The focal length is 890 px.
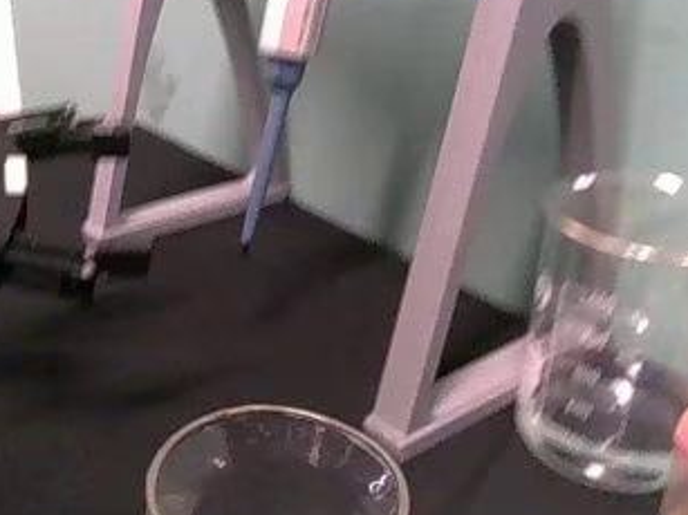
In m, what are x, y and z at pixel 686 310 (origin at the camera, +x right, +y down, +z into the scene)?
(0.132, 0.020, 0.363)

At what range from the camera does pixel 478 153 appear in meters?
0.369

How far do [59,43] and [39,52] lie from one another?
6.8cm

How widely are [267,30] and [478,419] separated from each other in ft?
0.705

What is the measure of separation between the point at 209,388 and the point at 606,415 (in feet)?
0.621

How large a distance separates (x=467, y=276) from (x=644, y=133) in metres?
0.151

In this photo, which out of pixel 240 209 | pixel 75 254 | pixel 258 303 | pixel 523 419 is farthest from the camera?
pixel 240 209

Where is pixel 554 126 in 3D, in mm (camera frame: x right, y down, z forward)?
(112, -71, 494)

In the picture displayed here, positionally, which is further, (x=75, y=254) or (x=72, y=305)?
(x=72, y=305)

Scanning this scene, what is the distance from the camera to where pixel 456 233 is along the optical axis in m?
0.379

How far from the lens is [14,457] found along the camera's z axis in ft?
1.276

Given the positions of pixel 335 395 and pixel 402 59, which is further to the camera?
pixel 402 59

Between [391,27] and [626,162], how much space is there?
180 mm

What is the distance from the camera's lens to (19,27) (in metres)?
1.043

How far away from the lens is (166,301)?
1.734 feet

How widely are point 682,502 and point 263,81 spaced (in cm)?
39.9

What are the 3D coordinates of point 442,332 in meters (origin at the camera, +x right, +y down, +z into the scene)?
(0.042, 0.033, 0.399)

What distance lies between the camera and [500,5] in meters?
0.357

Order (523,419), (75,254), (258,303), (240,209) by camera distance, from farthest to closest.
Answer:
(240,209) > (258,303) > (523,419) > (75,254)

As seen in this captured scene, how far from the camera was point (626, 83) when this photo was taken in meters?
0.457

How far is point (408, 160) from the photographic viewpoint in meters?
0.586

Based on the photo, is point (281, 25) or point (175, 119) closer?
point (281, 25)

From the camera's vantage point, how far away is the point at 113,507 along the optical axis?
366 mm
